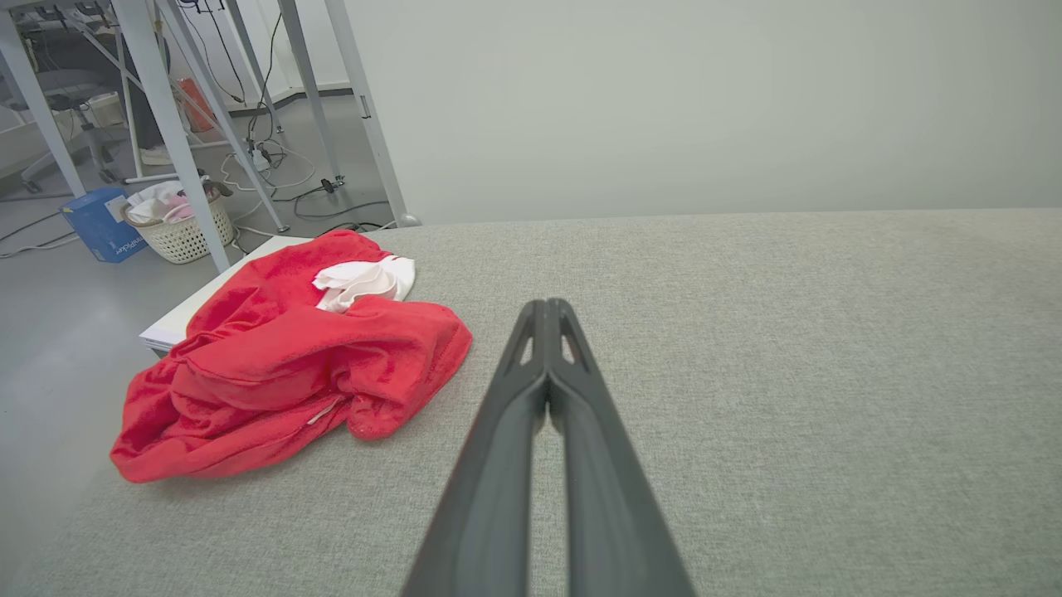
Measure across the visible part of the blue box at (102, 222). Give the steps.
Real size ~ 21.6 cm
Endpoints: (88, 193), (121, 260)
Size in the image = sqrt((121 - 88)**2 + (260 - 193)**2) = 75 px
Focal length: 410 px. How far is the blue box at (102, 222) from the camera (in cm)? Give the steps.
Depth = focal length * real size / size in the image = 410 * 21.6 / 75 = 118.1 cm
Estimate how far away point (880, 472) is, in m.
0.20
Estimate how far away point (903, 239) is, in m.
0.37
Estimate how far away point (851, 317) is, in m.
0.29
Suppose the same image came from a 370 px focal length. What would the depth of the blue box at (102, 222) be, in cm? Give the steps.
Depth = focal length * real size / size in the image = 370 * 21.6 / 75 = 106.6 cm
